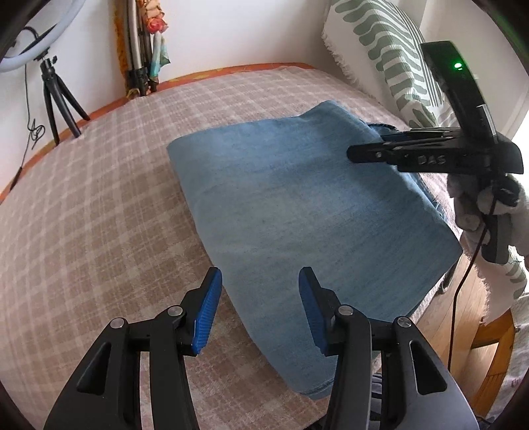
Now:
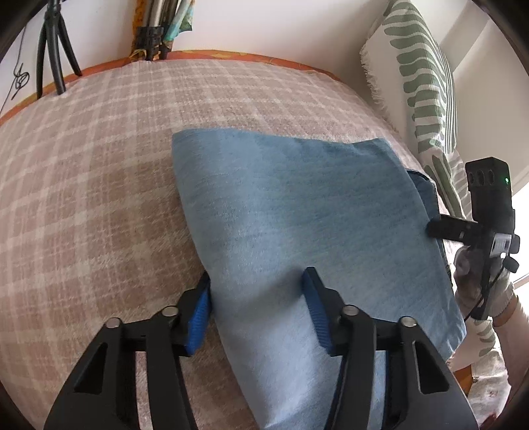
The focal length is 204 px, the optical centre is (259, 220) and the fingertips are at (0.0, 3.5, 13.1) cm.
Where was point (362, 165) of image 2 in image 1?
[309, 127]
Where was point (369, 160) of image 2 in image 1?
[315, 122]
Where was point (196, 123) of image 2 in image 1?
[189, 133]
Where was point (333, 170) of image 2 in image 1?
[283, 137]
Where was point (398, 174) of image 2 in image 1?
[345, 126]
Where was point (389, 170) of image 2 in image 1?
[335, 125]
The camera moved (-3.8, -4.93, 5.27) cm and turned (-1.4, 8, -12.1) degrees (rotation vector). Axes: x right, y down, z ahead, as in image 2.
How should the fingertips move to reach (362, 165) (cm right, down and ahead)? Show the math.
In image 1: (309, 127)
Lens distortion: large, but it mostly cancels out here
Corrected for the turn = (309, 127) rotated by (1.4, -8, 12.1) degrees = (299, 133)
Parallax in x = 299 − 362 = -63 px
Pixels from centre = 299 − 259 = 40 px
Depth = (focal length × move right − pixels from centre × move ahead) / parallax = (204 × (-3.8) − 40 × 5.27) / (-63) = (-775.2 − 210.8) / (-63) = -986 / (-63) = 15.7 cm
Right of the camera ≈ 8.9 cm
Down from the camera ≈ -4.8 cm
Offset = (right, down, depth) − fingertips = (8.9, -4.8, 15.7) − (0.0, 3.5, 13.1) = (8.9, -8.3, 2.6) cm
Is that point where the fingertips would close? no
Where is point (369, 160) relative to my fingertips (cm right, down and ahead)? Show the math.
In image 1: (315, 122)
Lens distortion: too large to triangulate
Depth by eye ≈ 16.6 cm
Right of the camera ≈ 10.3 cm
Down from the camera ≈ -5.6 cm
Offset = (right, down, depth) − fingertips = (10.3, -5.6, 16.6) − (0.0, 3.5, 13.1) = (10.3, -9.1, 3.5) cm
Is that point where the fingertips would close? no
